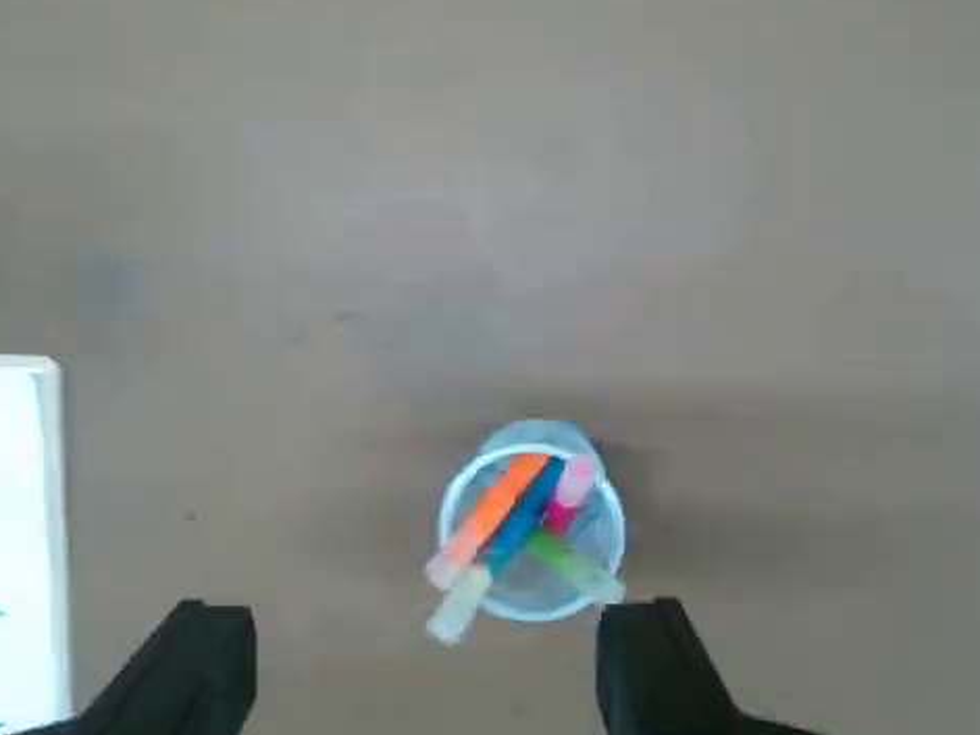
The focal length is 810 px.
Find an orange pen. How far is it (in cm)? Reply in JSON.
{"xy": [498, 500], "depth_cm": 39.8}
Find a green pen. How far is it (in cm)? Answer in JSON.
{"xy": [548, 550], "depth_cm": 41.1}
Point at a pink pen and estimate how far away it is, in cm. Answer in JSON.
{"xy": [581, 473], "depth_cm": 38.2}
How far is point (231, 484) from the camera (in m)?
0.50
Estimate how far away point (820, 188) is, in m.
0.46
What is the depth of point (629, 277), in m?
0.47
